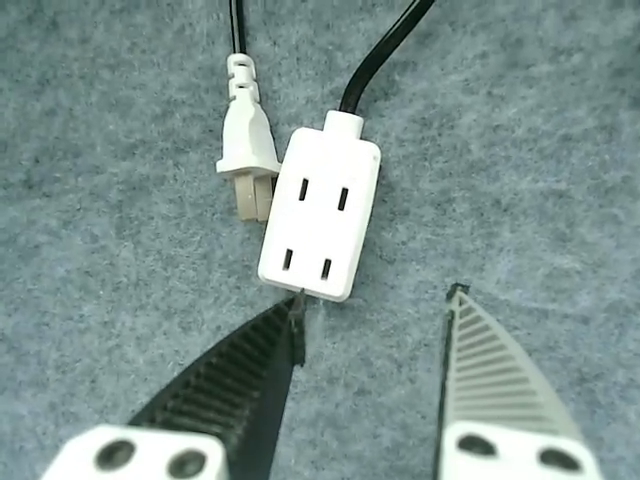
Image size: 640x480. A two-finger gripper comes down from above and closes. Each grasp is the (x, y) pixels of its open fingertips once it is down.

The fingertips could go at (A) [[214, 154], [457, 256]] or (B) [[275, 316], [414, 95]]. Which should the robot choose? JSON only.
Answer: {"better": "B", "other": "blocked"}

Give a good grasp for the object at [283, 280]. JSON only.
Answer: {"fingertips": [[311, 77], [339, 326]]}

